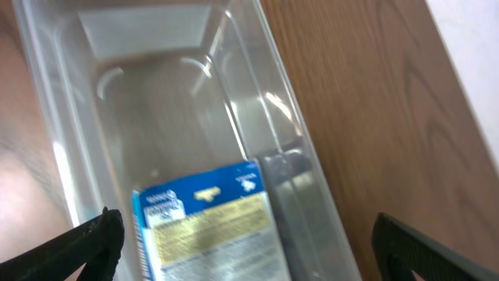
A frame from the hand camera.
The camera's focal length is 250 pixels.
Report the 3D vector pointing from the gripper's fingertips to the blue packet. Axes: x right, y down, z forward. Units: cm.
(-3.0, 3.4, 9.7)
